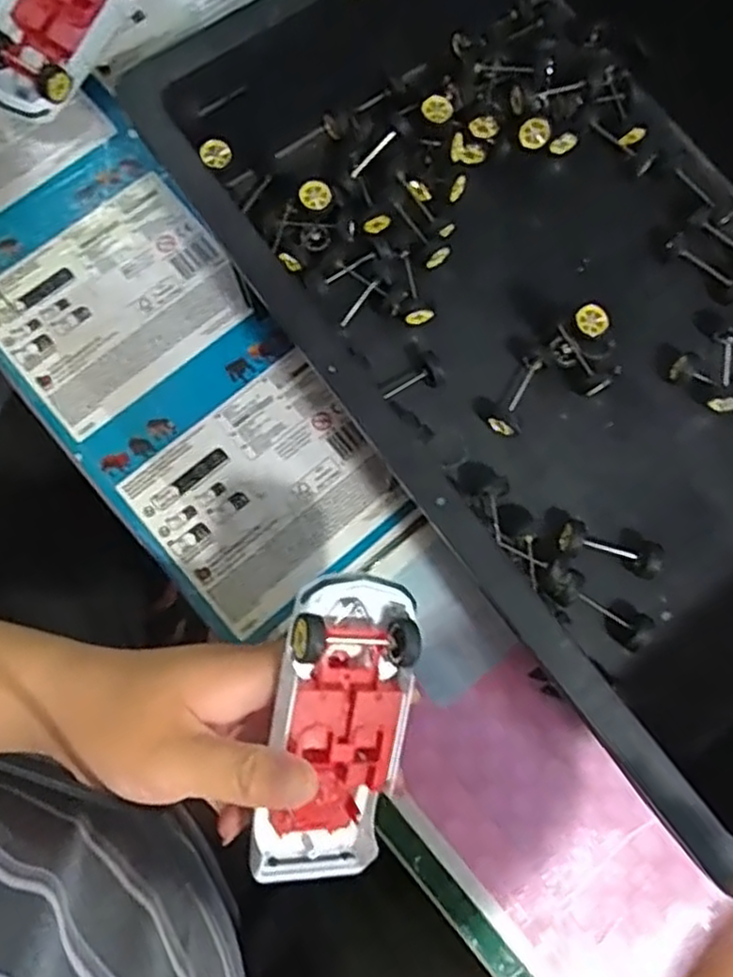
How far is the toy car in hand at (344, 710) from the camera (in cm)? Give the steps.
Endpoints: (366, 573), (311, 880)
Real span ≈ 13.3 cm
Span in the image = √((366 - 311)² + (880 - 573)²) = 312 px
Focal length ≈ 730 px
Distance from the camera = focal length × real span / span in the image = 730 × 13.3 / 312 = 31.1 cm
